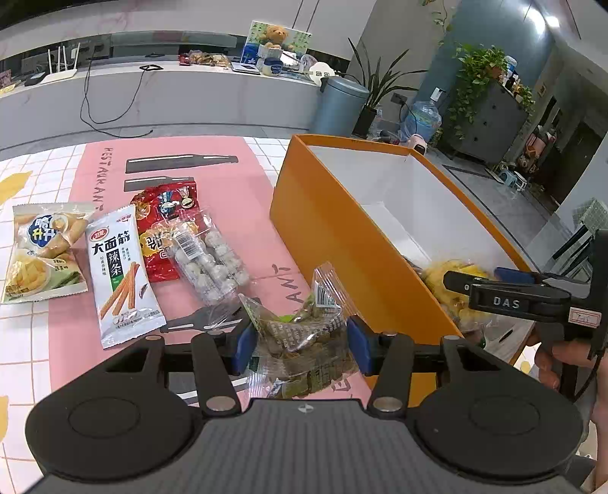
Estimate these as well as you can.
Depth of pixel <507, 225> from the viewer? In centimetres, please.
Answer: approx. 177.4 cm
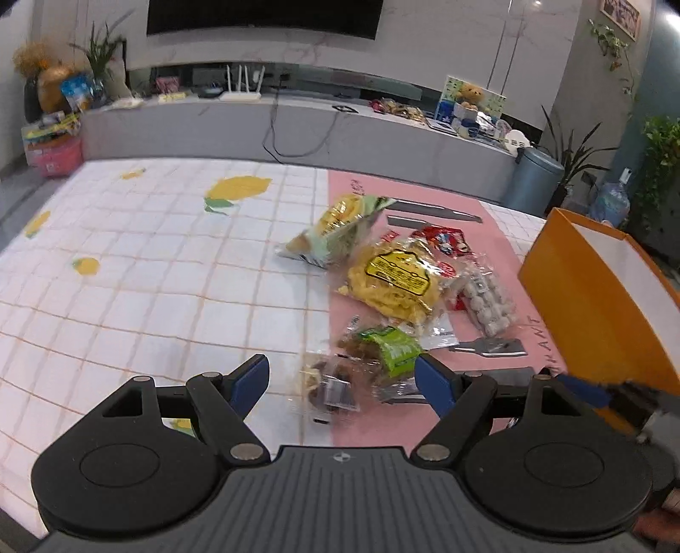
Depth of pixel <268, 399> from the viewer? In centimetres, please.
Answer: approx. 22.2 cm
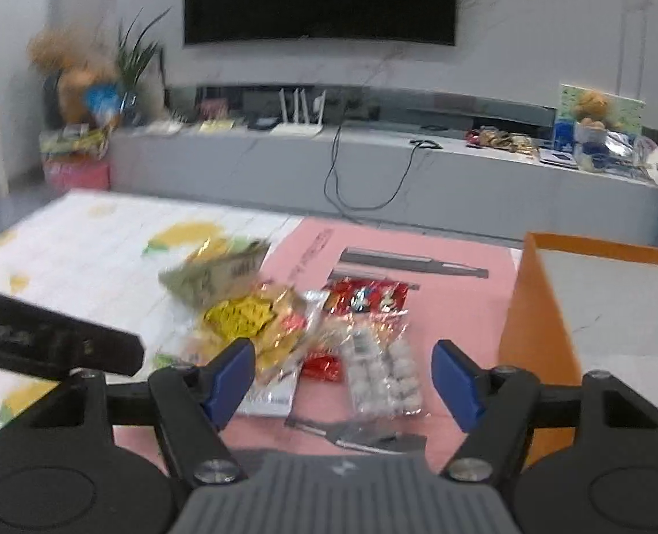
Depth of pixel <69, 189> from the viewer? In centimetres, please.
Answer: approx. 184.9 cm
